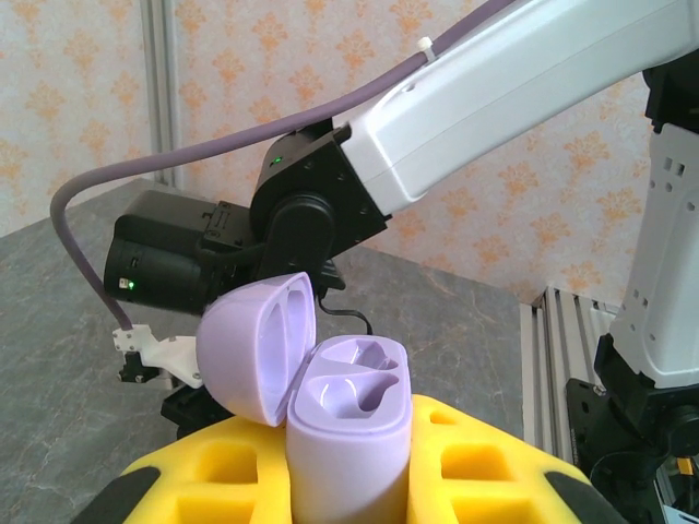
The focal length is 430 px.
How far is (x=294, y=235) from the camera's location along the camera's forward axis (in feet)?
0.713

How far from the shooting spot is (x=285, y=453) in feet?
0.219

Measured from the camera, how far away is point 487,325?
0.587 meters

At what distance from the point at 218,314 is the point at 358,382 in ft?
0.090

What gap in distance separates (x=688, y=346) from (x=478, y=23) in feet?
0.899

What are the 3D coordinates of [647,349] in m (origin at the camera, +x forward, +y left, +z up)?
(0.323, -0.230, -0.066)

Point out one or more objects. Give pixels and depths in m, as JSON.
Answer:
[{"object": "lid", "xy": [257, 349], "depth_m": 0.062}, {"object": "case", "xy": [350, 436], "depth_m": 0.060}]

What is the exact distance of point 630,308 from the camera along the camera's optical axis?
333 mm

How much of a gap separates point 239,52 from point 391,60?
0.253m

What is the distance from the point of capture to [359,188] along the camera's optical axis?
219 mm

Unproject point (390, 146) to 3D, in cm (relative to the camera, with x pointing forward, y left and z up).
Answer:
(21.3, -2.3, 5.8)

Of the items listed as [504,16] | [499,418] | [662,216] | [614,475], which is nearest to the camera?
[504,16]

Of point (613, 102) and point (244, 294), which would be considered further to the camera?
point (613, 102)

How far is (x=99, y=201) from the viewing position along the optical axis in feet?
2.305

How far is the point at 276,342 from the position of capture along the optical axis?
78 mm

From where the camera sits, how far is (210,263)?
9.87 inches

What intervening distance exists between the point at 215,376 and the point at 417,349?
48.2 cm

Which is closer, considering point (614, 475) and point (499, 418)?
point (614, 475)
